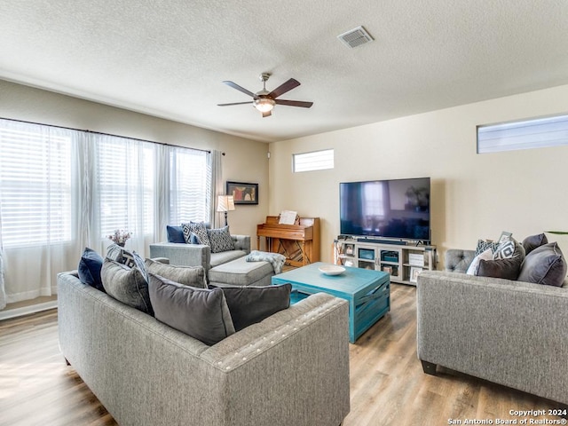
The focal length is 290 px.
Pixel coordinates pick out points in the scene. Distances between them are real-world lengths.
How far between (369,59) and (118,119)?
10.7ft

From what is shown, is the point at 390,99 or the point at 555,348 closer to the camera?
the point at 555,348

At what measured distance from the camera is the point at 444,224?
4070 mm

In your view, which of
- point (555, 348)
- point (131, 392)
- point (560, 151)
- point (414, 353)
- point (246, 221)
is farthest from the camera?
point (246, 221)

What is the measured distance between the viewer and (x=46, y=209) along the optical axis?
3.26 meters

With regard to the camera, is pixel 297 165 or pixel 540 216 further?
pixel 297 165

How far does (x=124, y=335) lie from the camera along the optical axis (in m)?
1.33

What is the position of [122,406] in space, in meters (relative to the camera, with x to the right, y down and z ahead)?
(-0.77, 0.93, 1.37)

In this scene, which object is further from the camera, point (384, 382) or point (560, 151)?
point (560, 151)

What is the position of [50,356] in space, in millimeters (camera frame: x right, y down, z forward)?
(-1856, 1137, 2270)

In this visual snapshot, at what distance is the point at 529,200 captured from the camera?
11.4ft

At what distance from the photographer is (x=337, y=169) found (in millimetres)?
5133

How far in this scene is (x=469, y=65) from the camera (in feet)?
9.04

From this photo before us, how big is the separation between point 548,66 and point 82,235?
17.6 ft

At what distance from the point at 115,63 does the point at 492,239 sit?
15.6 ft

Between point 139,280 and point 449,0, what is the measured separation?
257 centimetres

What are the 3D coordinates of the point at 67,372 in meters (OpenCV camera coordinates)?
(-1.56, 1.15, 2.06)

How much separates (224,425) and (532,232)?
13.5 ft

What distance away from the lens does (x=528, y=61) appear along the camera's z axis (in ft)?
8.84

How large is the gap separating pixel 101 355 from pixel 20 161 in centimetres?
277

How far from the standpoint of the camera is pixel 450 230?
4.02 metres

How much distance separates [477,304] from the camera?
68.0 inches

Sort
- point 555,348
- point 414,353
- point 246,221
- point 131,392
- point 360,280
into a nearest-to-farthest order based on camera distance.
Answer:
point 131,392 → point 555,348 → point 414,353 → point 360,280 → point 246,221
